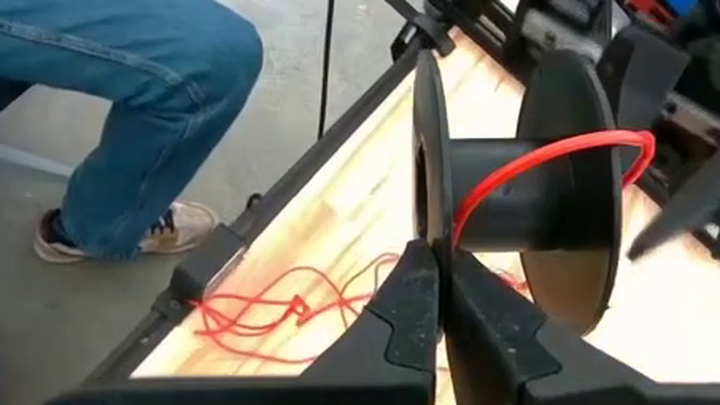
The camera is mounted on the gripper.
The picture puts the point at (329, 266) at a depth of 440mm.
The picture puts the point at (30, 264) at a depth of 1004mm.
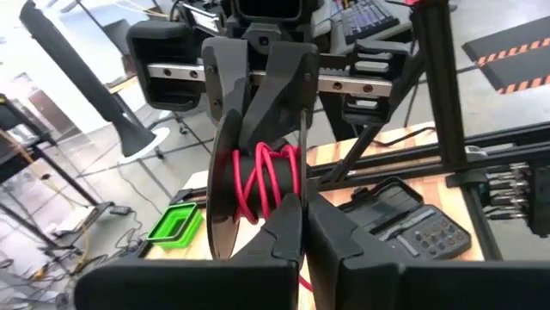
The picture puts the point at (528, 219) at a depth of 531mm.
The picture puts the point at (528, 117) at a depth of 1538mm.
